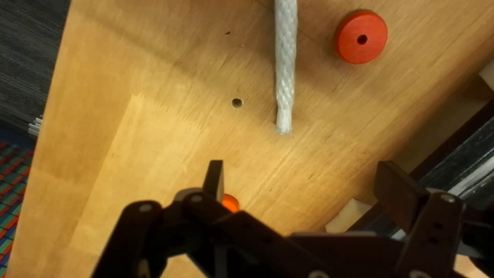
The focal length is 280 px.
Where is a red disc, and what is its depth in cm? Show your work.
Location: (361, 36)
Edge pixels: (335, 37), (386, 37)
Span in pixels = 386 − 335 = 51 px
Real span ≈ 3.8 cm
Depth = focal length × real span ÷ span in pixels = 280 × 3.8 ÷ 51 = 20.9 cm
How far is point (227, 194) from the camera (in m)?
0.321
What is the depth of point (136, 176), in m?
0.314
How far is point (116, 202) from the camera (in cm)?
33.7
